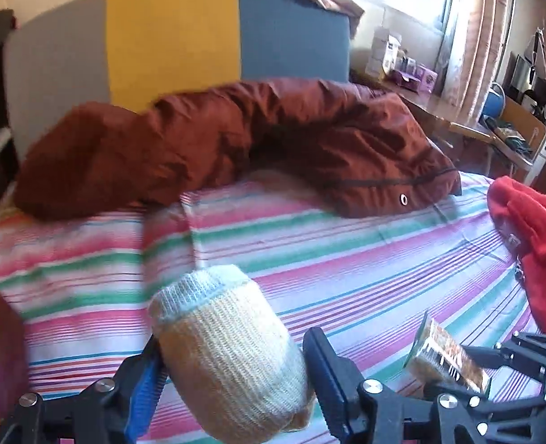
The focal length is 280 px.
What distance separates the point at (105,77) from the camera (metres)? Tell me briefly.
The camera sees the point at (105,77) at a depth of 0.595 metres.

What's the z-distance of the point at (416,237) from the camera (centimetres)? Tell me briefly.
Looking through the camera, the point at (416,237) is about 31.7 centimetres away.

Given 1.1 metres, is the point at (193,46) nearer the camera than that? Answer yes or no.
yes

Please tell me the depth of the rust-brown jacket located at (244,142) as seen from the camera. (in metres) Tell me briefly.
The distance between the lens and the rust-brown jacket located at (244,142) is 0.300 metres.

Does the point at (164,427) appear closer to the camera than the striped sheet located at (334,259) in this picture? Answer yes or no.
yes

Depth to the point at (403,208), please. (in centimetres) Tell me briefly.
In this image, the depth of the point at (403,208) is roughly 33.9 centimetres.

